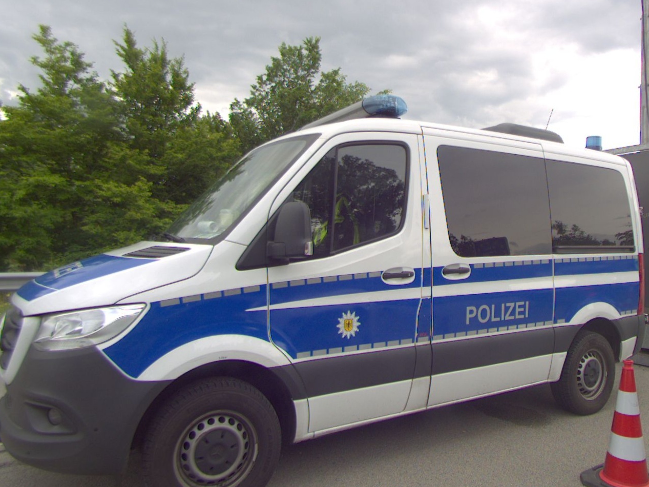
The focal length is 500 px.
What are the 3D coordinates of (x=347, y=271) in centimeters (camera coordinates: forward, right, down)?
(313, 14, 16)

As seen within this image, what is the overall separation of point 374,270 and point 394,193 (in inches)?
28.4

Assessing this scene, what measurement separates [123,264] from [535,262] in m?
2.91

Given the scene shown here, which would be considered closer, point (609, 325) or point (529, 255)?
point (529, 255)

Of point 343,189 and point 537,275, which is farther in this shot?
point 343,189

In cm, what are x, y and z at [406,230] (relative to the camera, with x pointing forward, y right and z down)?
(331, 54, -8)

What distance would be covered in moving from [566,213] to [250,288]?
2.80m

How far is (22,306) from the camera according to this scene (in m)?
2.70

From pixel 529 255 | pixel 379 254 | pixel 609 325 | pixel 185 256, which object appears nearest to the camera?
pixel 185 256

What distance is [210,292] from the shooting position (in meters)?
2.68

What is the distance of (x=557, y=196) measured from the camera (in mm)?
3989

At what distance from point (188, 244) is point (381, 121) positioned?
1.45 meters

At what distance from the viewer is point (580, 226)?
416cm

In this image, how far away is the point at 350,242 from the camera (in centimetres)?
439

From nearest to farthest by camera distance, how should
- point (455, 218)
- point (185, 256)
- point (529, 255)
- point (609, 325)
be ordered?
1. point (185, 256)
2. point (455, 218)
3. point (529, 255)
4. point (609, 325)

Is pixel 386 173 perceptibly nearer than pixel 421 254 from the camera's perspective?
No

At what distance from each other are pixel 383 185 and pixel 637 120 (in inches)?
196

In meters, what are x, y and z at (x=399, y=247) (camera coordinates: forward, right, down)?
(3.29, 0.50, 0.03)

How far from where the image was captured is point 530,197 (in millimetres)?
3876

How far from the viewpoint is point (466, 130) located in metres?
3.65

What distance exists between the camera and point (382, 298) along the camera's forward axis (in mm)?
3175

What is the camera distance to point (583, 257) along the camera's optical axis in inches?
163

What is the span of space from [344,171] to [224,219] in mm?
2017
